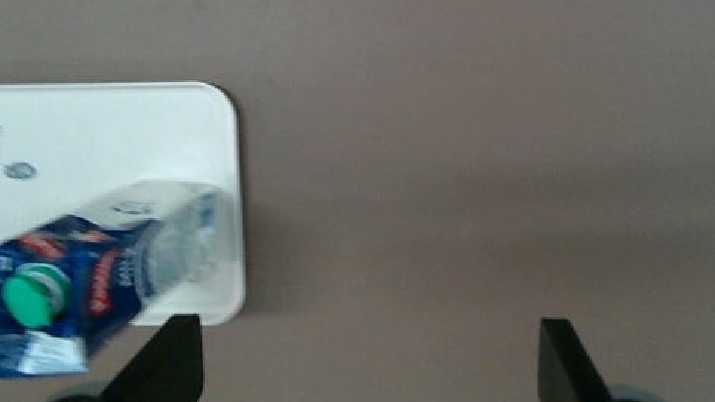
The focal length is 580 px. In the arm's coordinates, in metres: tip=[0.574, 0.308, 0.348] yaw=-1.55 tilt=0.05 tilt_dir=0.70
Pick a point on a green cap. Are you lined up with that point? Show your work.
Green cap: pixel (33, 292)
Spot straight below the gripper: (412, 162)
Gap right in the picture ≈ -0.205 m
Gap up in the picture ≈ -0.043 m
Picture right, in the arm's axes = (cos(yaw), sin(yaw)) = (cos(-1.55), sin(-1.55)) = (0.021, -1.000)
Picture up, in the arm's axes = (-sin(yaw), cos(yaw)) = (1.000, 0.021)
Move = gap right × picture right + gap up × picture up = -0.205 × (0.021, -1.000) + (-0.043) × (1.000, 0.021) = (-0.047, 0.204) m
Goal = tip + move = (0.574, 0.308) + (-0.047, 0.204) = (0.527, 0.512) m
Distance to move = √((-0.047)² + 0.204²) = 0.209 m
Lined up (within 0.02 m)? 0.209 ≥ 0.02, so no
